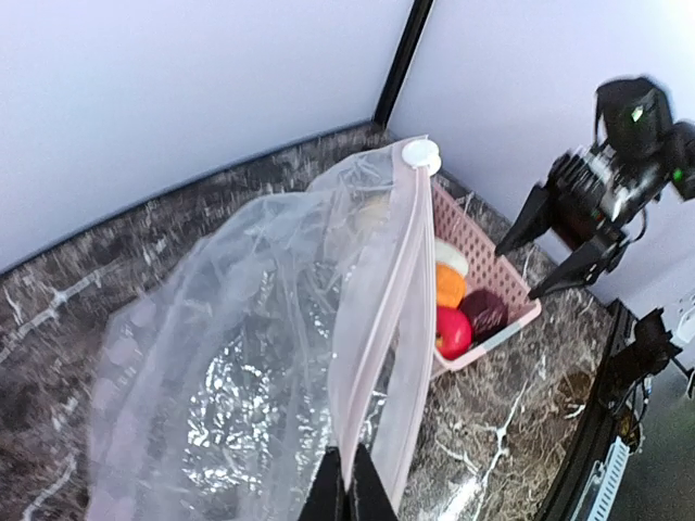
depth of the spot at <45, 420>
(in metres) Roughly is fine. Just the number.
0.29
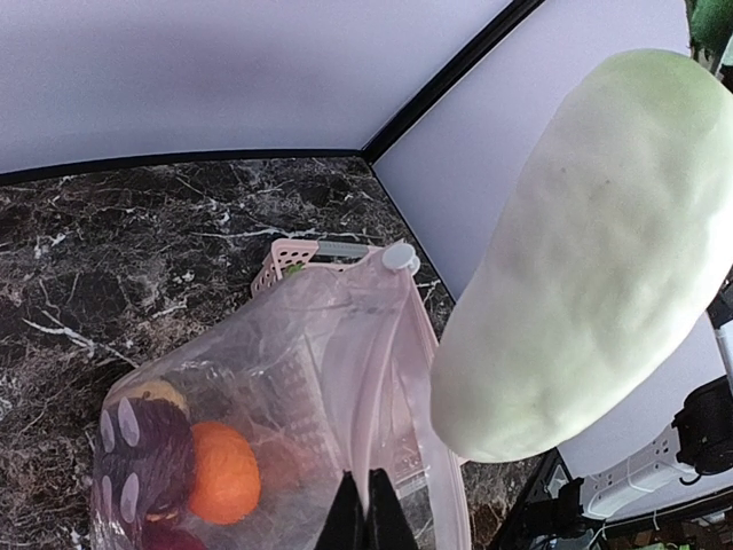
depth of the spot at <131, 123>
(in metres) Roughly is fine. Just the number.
0.41
